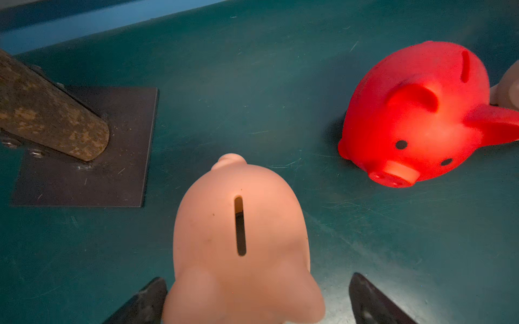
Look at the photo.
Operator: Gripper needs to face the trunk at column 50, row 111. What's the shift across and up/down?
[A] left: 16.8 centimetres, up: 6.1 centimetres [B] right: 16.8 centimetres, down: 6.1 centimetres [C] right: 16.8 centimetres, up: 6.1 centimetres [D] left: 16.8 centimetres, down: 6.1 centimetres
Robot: [A] left: 16.8 centimetres, up: 6.1 centimetres
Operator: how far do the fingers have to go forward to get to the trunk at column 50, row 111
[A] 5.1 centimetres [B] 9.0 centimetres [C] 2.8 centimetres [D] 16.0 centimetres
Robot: [B] 9.0 centimetres
